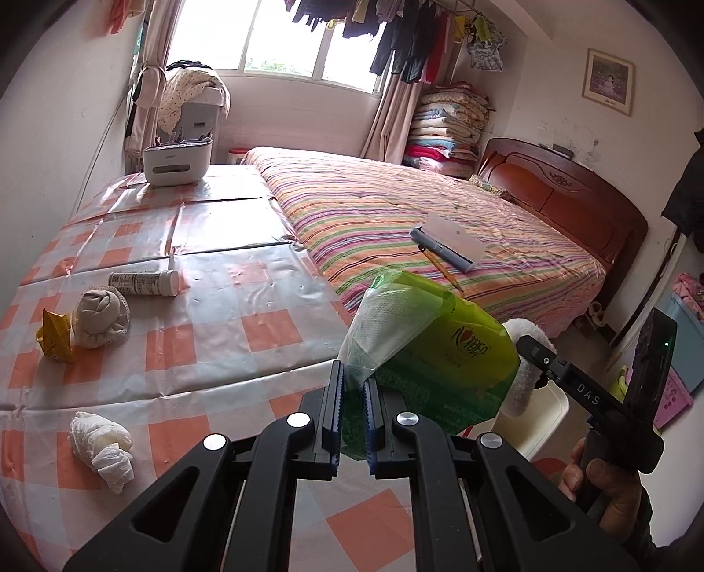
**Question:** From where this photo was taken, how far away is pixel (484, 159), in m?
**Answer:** around 2.132 meters

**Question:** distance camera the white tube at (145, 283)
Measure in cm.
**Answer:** around 25.5 centimeters

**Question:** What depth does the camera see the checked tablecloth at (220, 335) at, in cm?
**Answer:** around 25.7 centimeters

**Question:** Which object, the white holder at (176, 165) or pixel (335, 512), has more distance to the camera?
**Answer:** the white holder at (176, 165)

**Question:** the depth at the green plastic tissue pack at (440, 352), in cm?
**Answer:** around 11.2 centimeters

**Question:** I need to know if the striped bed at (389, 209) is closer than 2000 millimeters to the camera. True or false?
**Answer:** true

